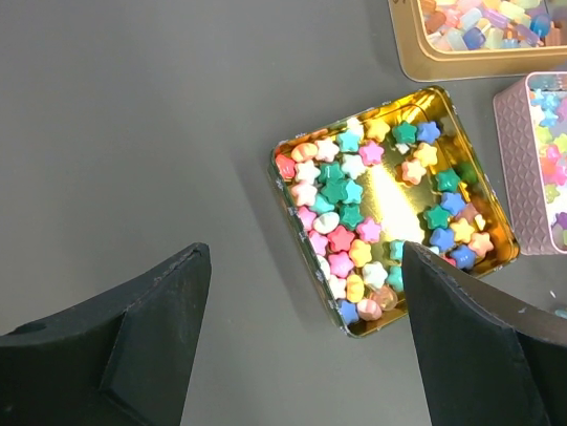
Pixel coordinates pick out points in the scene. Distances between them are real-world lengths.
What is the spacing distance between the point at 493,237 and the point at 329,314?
0.559 feet

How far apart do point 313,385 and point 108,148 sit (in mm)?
278

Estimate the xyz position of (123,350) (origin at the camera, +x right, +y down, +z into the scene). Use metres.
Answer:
(-0.032, 0.027, 0.084)

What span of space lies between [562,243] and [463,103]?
6.71 inches

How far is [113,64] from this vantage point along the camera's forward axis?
380 mm

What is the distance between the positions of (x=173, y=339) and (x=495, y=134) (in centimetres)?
40.6

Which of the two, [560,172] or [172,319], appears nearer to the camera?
[172,319]

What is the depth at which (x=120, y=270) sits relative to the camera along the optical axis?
0.36 m

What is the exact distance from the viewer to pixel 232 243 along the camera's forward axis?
0.37 metres

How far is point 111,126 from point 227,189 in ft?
0.39

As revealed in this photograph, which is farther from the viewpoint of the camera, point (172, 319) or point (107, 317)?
point (172, 319)

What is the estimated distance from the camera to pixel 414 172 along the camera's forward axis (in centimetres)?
37.8

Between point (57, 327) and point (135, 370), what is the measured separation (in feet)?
0.07

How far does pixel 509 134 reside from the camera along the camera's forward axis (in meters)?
0.39

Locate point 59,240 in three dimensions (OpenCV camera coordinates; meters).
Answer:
(-0.191, 0.023, 0.356)

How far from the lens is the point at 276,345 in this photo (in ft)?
1.19

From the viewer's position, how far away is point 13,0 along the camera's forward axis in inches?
14.94

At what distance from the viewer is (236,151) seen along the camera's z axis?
0.38m

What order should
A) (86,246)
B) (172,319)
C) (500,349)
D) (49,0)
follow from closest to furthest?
(500,349) < (172,319) < (86,246) < (49,0)

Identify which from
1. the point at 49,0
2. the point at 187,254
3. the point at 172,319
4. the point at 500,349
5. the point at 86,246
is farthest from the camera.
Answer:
the point at 49,0

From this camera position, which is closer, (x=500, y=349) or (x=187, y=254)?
(x=500, y=349)

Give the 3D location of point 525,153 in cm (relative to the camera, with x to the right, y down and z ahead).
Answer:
(23.0, -5.6, 37.4)

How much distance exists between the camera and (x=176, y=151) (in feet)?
1.23
